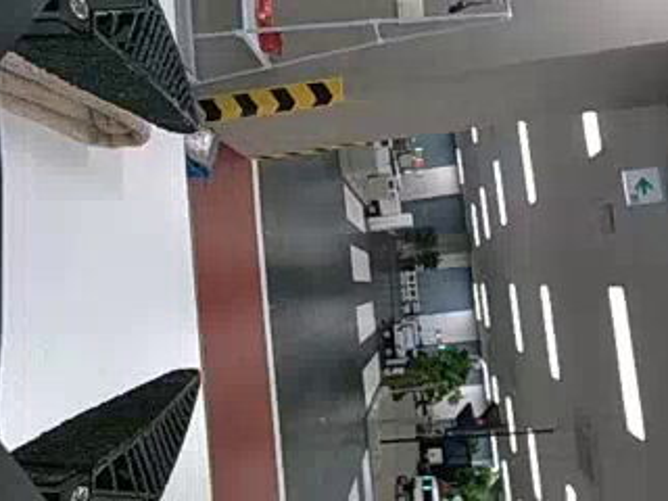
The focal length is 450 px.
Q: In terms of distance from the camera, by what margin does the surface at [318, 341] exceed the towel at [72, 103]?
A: 422 centimetres behind.
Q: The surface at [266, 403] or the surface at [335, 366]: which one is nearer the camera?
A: The surface at [266, 403] is in front.
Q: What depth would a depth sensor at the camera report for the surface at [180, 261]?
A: 57 centimetres.
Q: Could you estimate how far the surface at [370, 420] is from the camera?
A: Roughly 645 centimetres from the viewpoint.
